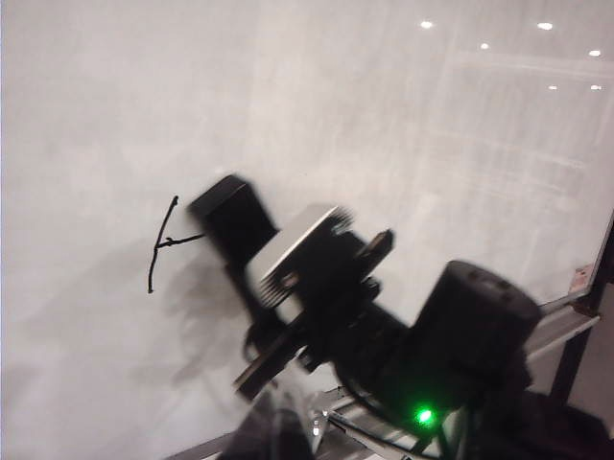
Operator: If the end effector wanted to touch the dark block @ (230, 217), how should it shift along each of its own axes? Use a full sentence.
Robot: In the gripper's frame, the offset from the fingertips to the dark block @ (230, 217) is 0.060 metres left, 0.077 metres down and 0.241 metres forward.
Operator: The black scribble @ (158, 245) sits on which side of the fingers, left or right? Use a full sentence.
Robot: Horizontally, the black scribble @ (158, 245) is offset from the gripper to the left.
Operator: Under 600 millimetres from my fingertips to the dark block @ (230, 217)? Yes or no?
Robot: Yes.
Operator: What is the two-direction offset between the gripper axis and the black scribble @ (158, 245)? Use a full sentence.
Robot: In the gripper's frame, pointing the fingers straight at the black scribble @ (158, 245) calls for a shift of 0.115 metres left and 0.096 metres down.
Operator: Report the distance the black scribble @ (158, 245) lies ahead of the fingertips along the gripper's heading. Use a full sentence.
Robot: Counting only the direction the gripper points, the black scribble @ (158, 245) is ahead of the jaw tips by 0.228 metres.
